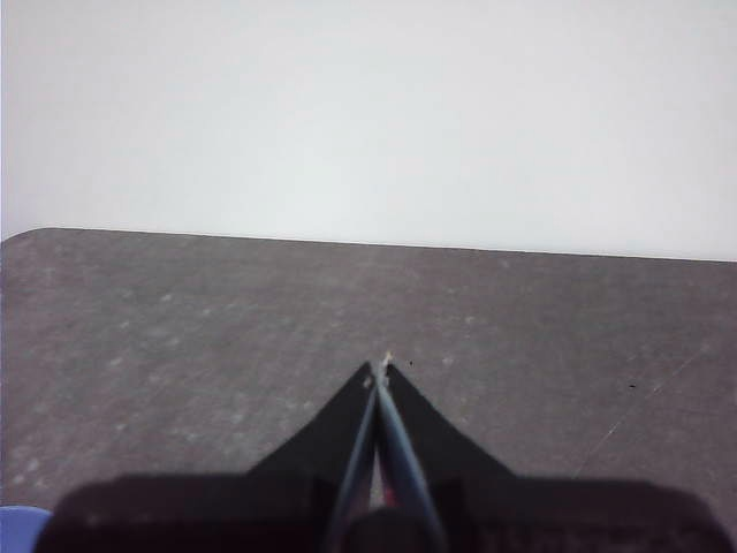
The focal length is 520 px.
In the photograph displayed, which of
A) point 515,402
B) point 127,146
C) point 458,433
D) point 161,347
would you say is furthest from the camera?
point 127,146

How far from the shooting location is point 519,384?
0.537 metres

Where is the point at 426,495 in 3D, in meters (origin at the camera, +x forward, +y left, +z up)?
(0.075, -0.007, -0.032)

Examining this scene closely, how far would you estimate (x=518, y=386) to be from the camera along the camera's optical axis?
53.4 centimetres

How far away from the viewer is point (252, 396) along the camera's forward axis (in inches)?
21.39

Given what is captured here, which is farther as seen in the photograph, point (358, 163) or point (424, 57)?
point (358, 163)

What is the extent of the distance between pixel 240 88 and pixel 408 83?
0.253 metres

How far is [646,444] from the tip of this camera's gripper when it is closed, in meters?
0.423

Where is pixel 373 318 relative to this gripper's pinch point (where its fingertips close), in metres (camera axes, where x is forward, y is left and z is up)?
(0.523, 0.005, -0.030)

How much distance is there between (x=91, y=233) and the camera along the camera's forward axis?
0.935m

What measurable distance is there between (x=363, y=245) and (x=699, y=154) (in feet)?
1.590

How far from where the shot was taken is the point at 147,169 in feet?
2.862

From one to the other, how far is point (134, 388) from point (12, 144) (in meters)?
0.613

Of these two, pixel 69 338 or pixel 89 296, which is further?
pixel 89 296

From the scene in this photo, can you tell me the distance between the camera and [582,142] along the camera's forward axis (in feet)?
2.327

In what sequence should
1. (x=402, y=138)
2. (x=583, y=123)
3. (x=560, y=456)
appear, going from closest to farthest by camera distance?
(x=560, y=456)
(x=583, y=123)
(x=402, y=138)

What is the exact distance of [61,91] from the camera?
0.837 metres

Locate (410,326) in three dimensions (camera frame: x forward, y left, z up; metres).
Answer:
(0.637, -0.040, -0.064)

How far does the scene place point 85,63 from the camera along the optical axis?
807 millimetres

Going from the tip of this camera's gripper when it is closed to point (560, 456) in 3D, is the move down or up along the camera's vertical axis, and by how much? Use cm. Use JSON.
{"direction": "down", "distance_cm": 13.3}

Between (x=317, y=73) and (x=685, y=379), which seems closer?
(x=685, y=379)

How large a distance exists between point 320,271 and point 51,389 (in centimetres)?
36.3

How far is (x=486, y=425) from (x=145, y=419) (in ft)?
1.102

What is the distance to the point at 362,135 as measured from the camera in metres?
0.769

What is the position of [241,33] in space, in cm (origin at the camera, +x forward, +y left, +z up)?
(73.8, 19.3, 34.1)

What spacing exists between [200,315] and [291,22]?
0.417 metres

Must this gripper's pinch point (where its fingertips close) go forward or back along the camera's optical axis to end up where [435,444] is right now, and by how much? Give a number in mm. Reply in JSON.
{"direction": "back", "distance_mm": 45}
